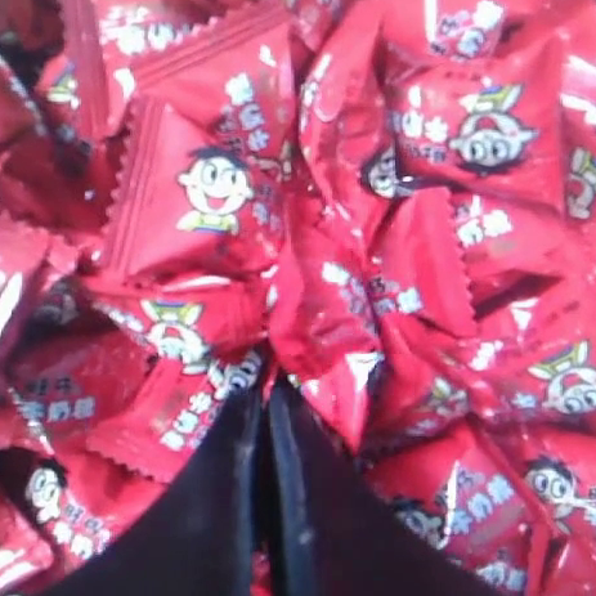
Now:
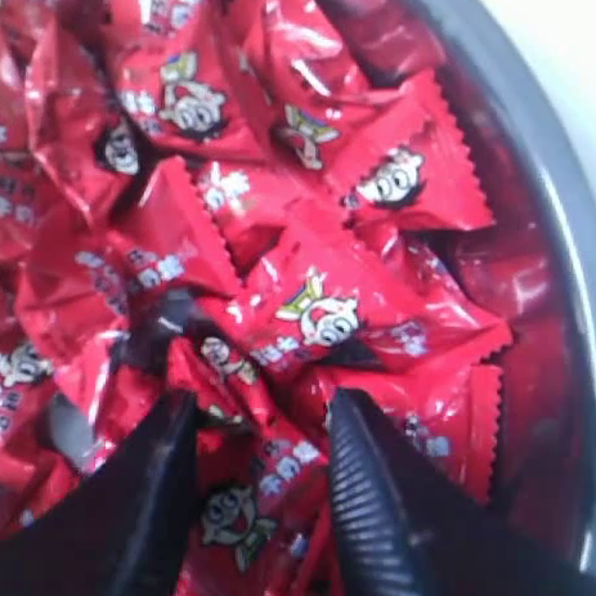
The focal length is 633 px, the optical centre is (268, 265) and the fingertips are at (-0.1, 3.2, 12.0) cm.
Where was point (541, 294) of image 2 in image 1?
out of view
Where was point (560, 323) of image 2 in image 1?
out of view
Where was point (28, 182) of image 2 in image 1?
[278, 191]
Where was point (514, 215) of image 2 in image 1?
out of view
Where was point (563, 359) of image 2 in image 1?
out of view
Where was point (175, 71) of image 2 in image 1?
[490, 102]
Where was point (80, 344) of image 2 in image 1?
[331, 369]
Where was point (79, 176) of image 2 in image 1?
[348, 197]
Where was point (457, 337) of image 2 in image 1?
out of view
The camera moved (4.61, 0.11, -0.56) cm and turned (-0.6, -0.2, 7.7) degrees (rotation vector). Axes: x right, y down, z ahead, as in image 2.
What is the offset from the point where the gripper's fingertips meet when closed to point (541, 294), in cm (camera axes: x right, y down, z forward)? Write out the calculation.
In image 1: out of view, so can't triangulate
Depth ≈ 11.7 cm
Right of the camera = (x - centre x) × depth / focal length = (541 - 268) × 11.7 / 633 = 5.0 cm
Down from the camera = (y - centre y) × depth / focal length = (294 - 265) × 11.7 / 633 = 0.5 cm
Offset = (right, down, depth) - fingertips = (5.0, 0.5, 11.7) - (-0.1, 3.2, 12.0) = (5.1, -2.7, -0.3) cm
Would closing now pinch that exact spot? no
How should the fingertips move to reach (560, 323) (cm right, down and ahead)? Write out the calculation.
In image 1: out of view, so can't triangulate
Depth ≈ 11.4 cm
Right of the camera = (x - centre x) × depth / focal length = (560 - 268) × 11.4 / 633 = 5.3 cm
Down from the camera = (y - centre y) × depth / focal length = (323 - 265) × 11.4 / 633 = 1.0 cm
Offset = (right, down, depth) - fingertips = (5.3, 1.0, 11.4) - (-0.1, 3.2, 12.0) = (5.4, -2.2, -0.6) cm
Would closing now pinch that exact spot? no
